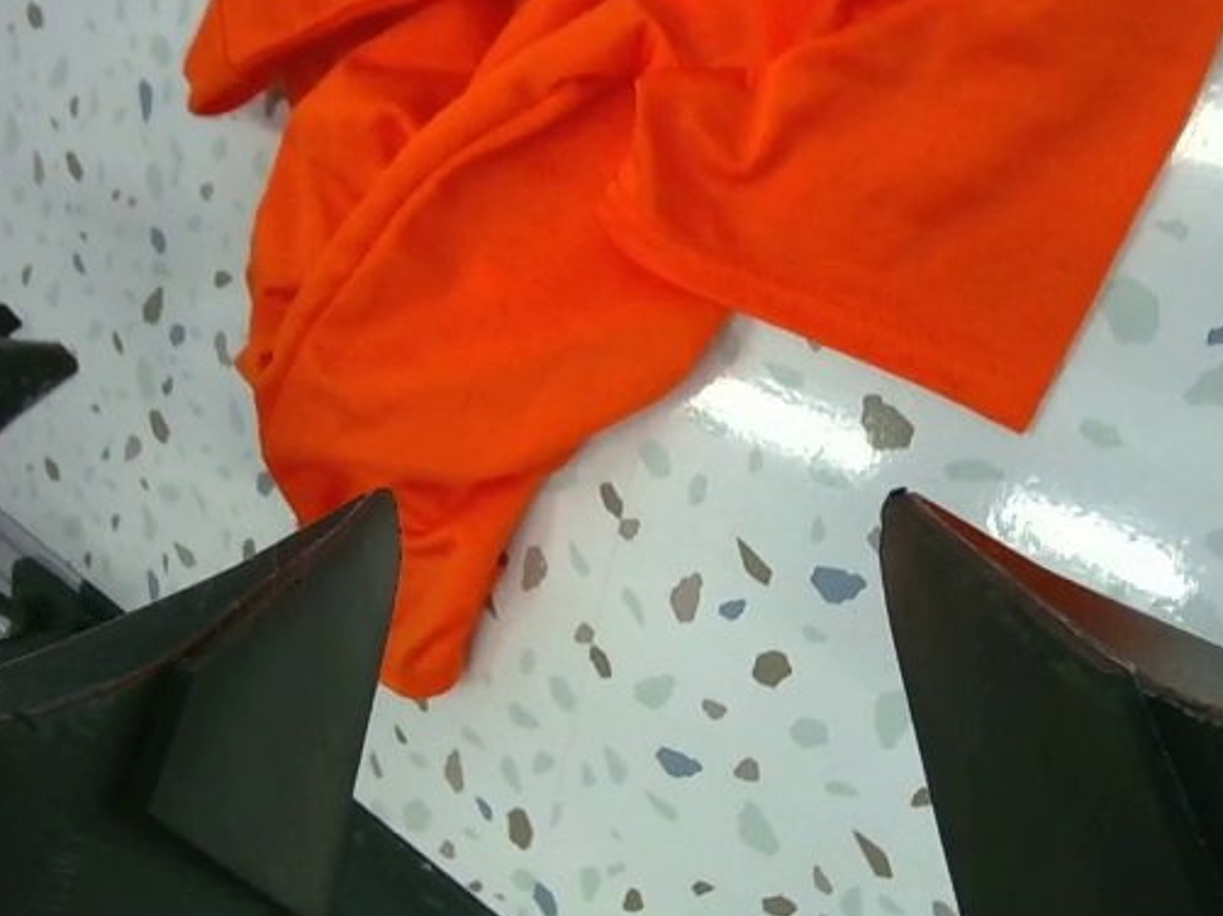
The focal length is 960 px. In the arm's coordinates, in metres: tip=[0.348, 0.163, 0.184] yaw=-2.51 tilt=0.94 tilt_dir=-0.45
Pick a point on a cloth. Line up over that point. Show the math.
Cloth: at (700, 120)
Where the gripper would land: (948, 420)
Offset right in the picture ≈ -0.071 m
Offset up in the picture ≈ 0.093 m
Picture right, in the arm's axes = (cos(yaw), sin(yaw)) = (cos(-2.51), sin(-2.51)) = (-0.807, -0.590)
Picture up, in the arm's axes = (-sin(yaw), cos(yaw)) = (0.590, -0.807)
Move = offset right × picture right + offset up × picture up = -0.071 × (-0.807, -0.590) + 0.093 × (0.590, -0.807) = (0.112, -0.033) m
Target = tip + move = (0.348, 0.163) + (0.112, -0.033) = (0.460, 0.130) m
Length of the move = √(0.112² + (-0.033)²) = 0.117 m
Already lined up (within 0.02 m)? 0.117 ≥ 0.02, so no
